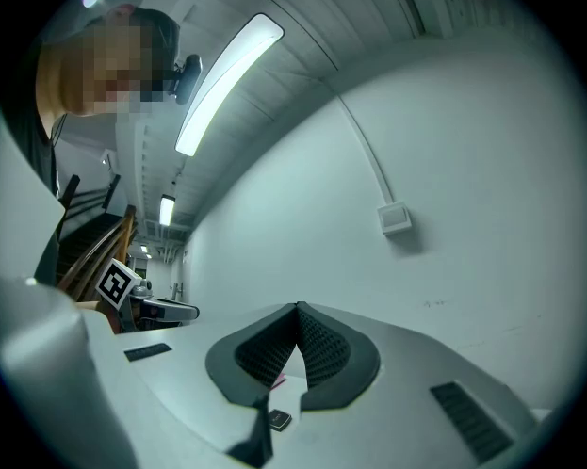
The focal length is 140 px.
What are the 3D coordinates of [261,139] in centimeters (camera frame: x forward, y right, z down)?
(119.5, -30.9, -90.4)

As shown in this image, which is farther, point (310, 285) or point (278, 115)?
point (278, 115)

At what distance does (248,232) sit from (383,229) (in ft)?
2.77

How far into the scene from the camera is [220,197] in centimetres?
164.4

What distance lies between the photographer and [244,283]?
0.91 meters

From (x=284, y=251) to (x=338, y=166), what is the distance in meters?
0.48

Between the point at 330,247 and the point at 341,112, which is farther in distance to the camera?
the point at 341,112

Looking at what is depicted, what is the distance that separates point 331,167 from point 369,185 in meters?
0.21

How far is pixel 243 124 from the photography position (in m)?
1.16

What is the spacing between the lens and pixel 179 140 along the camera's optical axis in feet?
2.77

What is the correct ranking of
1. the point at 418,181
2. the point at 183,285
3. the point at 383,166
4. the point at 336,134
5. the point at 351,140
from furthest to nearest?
the point at 183,285 → the point at 336,134 → the point at 351,140 → the point at 383,166 → the point at 418,181

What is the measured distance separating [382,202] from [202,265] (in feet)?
6.78

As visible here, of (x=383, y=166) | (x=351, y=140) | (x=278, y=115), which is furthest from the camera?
(x=278, y=115)

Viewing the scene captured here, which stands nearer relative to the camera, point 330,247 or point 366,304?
point 366,304

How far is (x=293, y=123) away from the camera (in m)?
0.89

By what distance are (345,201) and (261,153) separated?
943mm

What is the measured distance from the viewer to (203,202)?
2371 mm

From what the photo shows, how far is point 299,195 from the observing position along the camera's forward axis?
706 mm

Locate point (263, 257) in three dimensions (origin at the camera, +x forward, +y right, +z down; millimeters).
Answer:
(814, -176, 135)

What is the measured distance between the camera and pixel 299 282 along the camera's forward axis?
23.92 inches

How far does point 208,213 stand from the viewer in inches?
75.85

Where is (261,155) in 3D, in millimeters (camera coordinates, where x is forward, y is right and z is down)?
(1105, -274, -669)

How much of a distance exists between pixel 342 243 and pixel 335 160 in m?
0.38
